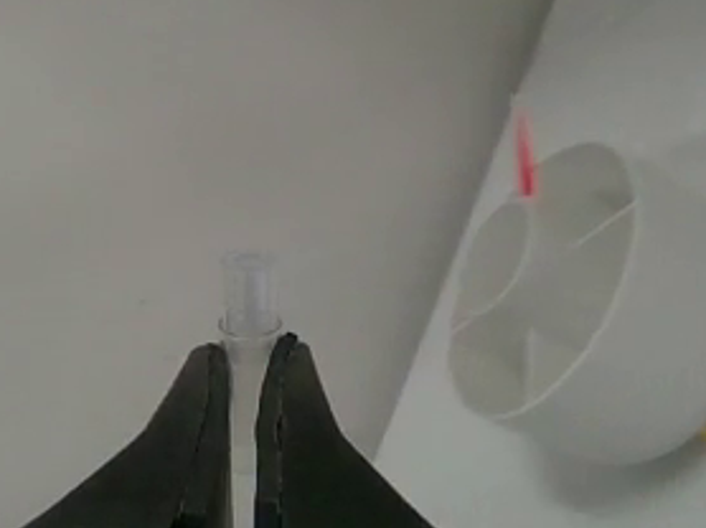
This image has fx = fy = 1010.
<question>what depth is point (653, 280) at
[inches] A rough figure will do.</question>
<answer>17 inches.</answer>
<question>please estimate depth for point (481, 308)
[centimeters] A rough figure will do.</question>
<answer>51 centimeters.</answer>
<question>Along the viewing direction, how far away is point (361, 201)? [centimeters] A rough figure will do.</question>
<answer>83 centimeters.</answer>
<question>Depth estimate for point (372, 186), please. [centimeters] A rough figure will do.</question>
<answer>83 centimeters.</answer>
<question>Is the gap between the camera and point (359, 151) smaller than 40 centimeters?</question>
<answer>Nope.</answer>
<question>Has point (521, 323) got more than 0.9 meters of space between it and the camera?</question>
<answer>Nope.</answer>
